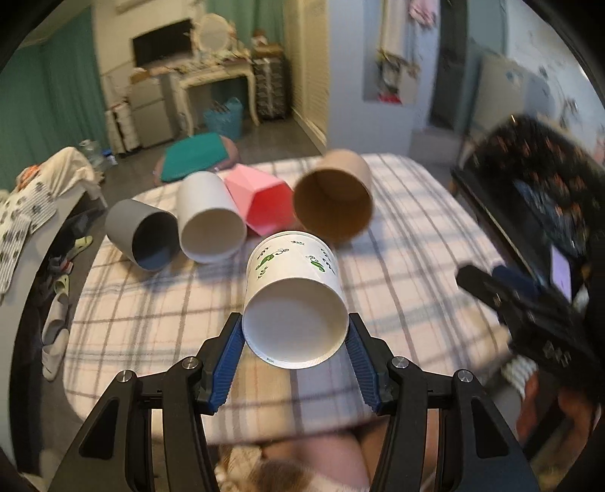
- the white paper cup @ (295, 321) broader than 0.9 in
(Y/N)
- Y
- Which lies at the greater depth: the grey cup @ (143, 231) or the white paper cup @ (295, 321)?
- The grey cup is deeper.
